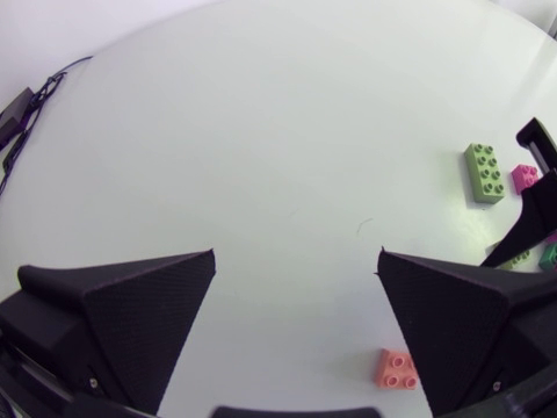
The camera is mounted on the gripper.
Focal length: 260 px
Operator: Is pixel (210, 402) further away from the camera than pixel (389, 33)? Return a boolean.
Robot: false
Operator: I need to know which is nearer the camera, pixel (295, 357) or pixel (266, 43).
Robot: Pixel (295, 357) is nearer.
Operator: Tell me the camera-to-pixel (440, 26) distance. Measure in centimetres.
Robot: It's about 34.3 cm away.
